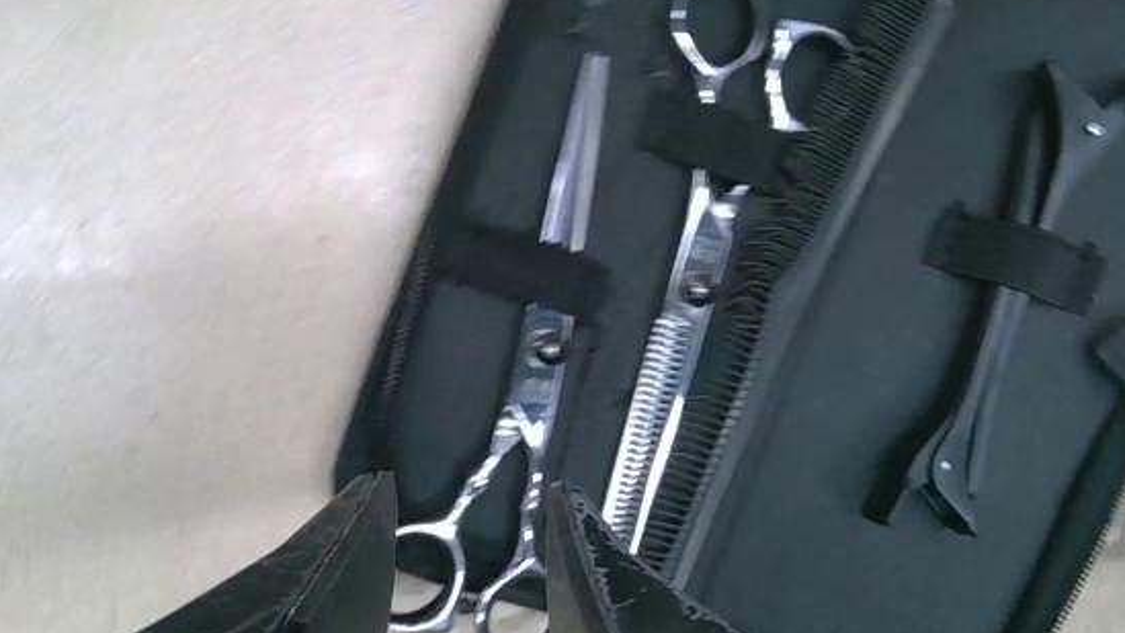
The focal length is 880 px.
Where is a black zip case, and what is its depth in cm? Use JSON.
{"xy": [1048, 39], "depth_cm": 22.2}
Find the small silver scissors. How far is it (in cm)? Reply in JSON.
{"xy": [523, 429], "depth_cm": 21.7}
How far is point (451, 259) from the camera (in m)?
0.209
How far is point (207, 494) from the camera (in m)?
0.214
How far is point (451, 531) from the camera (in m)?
0.216
